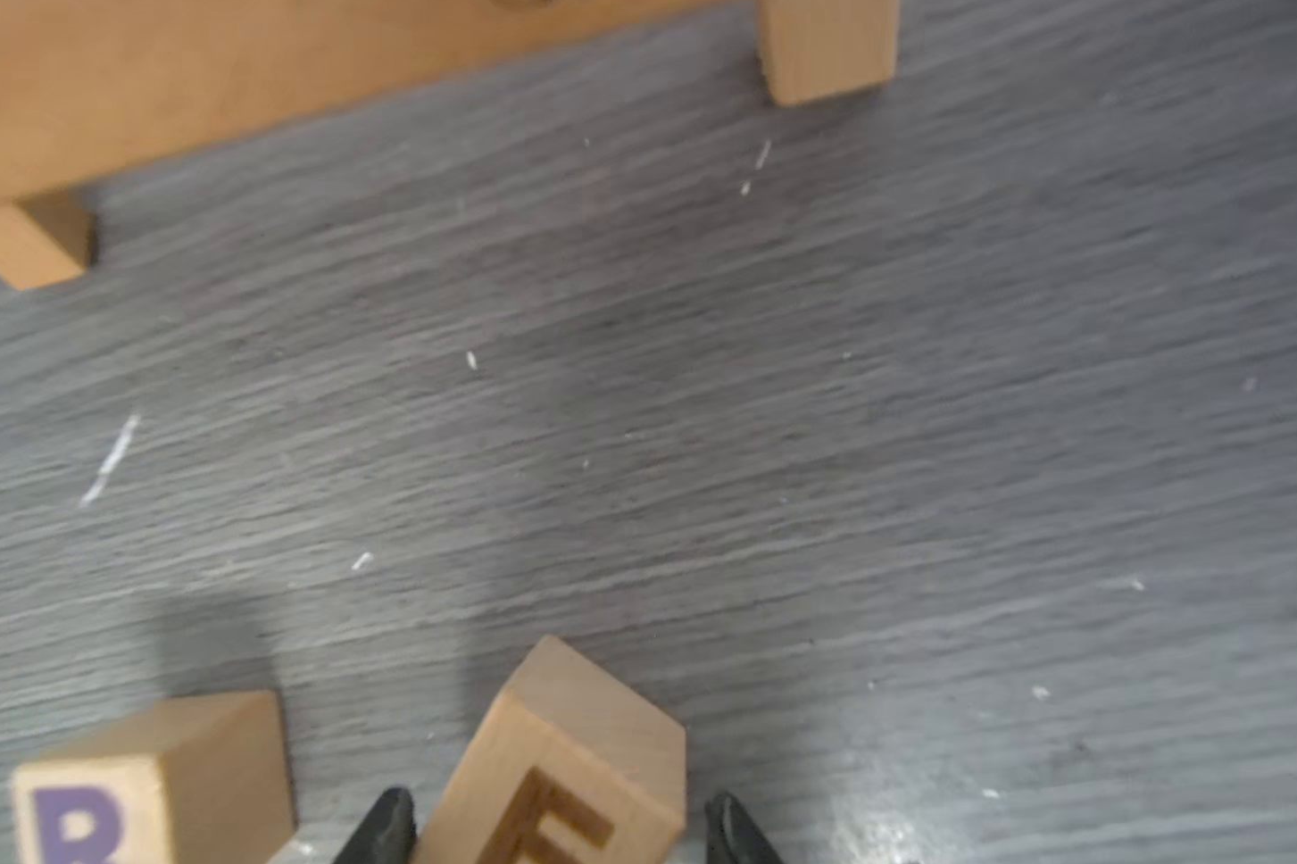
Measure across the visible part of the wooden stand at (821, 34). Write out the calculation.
True size ≈ 2.0 cm
Edges: (759, 49), (899, 16)
Size in pixels = √((899 − 759)² + (49 − 16)²) = 144 px
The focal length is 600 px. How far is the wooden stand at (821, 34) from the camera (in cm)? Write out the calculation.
Distance = focal length × true size / size in pixels = 600 × 2.0 / 144 = 8.3 cm
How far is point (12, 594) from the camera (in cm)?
13.8
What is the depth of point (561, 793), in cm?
8.1
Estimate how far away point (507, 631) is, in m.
0.114
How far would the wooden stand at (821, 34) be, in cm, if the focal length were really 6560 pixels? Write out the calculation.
Distance = focal length × true size / size in pixels = 6560 × 2.0 / 144 = 91.1 cm
